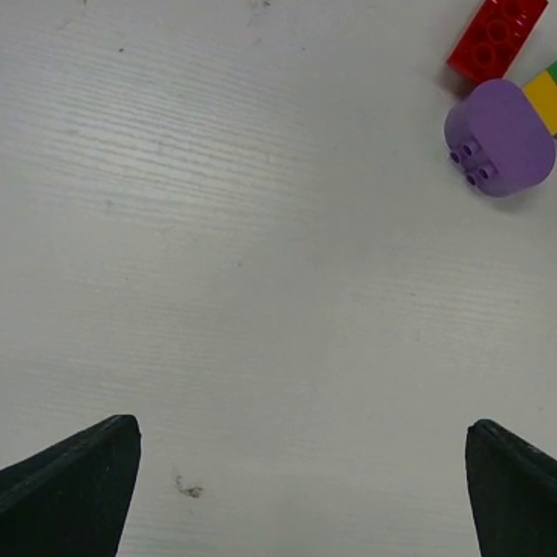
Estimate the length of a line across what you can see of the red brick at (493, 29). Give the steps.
Physical size ≈ 3.1 cm
Opposite edges: (474, 17), (520, 47)
Size in pixels = √((520 − 474)² + (47 − 17)²) = 55 px
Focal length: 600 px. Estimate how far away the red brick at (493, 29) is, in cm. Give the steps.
Depth = focal length × physical size / size in pixels = 600 × 3.1 / 55 = 33.8 cm
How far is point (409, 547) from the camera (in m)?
0.363
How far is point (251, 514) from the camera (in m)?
0.343
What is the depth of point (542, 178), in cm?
33.0
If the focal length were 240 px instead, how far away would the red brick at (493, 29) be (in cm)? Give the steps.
Depth = focal length × physical size / size in pixels = 240 × 3.1 / 55 = 13.5 cm
